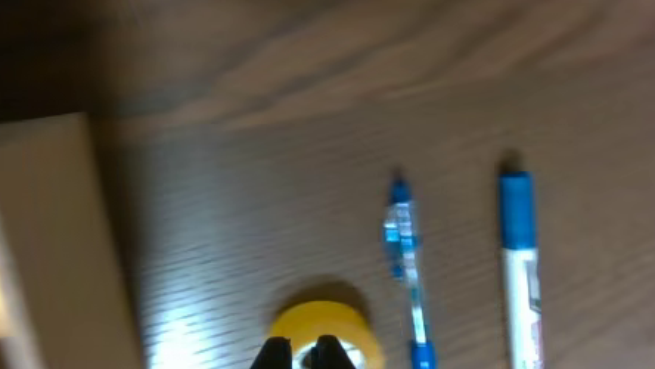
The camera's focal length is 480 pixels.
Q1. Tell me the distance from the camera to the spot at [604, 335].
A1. about 29.0 cm

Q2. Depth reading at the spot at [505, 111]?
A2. about 23.7 cm

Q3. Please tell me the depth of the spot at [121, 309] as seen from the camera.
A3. about 20.2 cm

